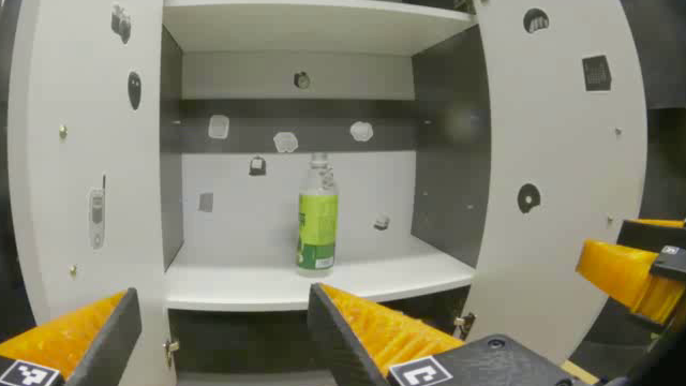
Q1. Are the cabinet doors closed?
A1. No, the cabinet doors are open.

Q2. What's the depth to the bottle at 316,217?
A2. 19.6 inches

Q3. ok so the point at 381,199 and the point at 432,309, which one is further away from the camera in this shot
A3. The point at 381,199

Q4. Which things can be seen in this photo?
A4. An open white and dark grey cabinet with stickers on it, a clear bottle with a green label on a shelf, and orange and black gripper fingers are in view.

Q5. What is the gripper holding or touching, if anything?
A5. Nothing

